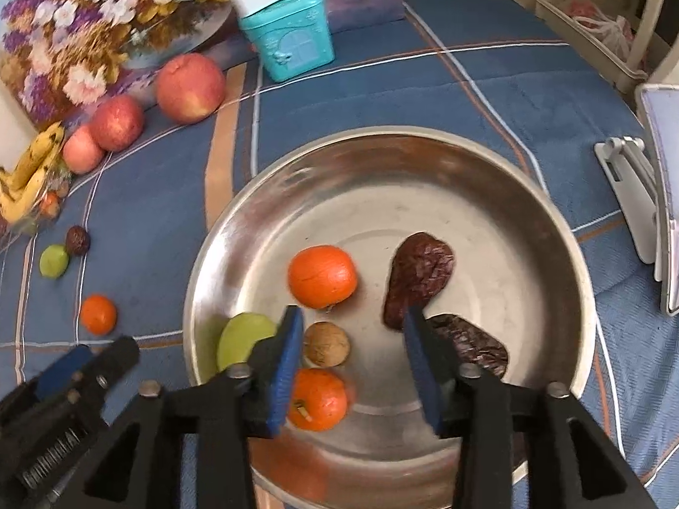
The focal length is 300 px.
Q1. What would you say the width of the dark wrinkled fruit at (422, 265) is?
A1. 2.7 centimetres

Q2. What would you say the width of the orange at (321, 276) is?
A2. 3.7 centimetres

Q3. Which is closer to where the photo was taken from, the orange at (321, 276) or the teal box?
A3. the orange

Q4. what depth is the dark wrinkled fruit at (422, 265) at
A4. 15.0 centimetres

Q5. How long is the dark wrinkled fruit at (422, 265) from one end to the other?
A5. 5.3 centimetres

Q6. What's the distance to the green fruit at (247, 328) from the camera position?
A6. 15.0 centimetres

